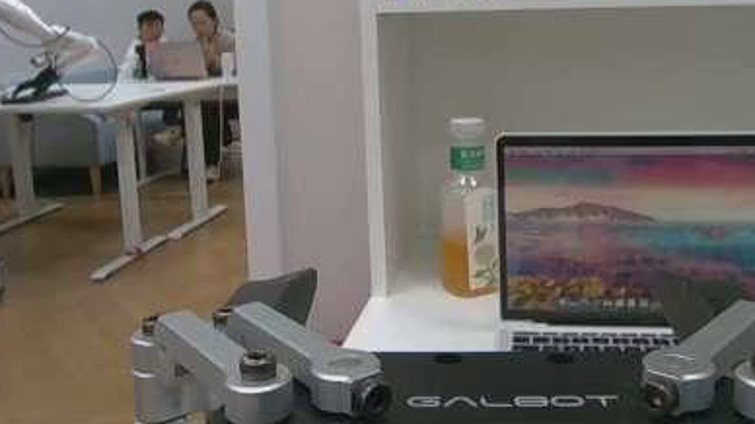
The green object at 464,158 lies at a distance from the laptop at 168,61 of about four hundred sixteen centimetres.
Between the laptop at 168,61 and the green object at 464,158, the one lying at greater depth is the laptop.
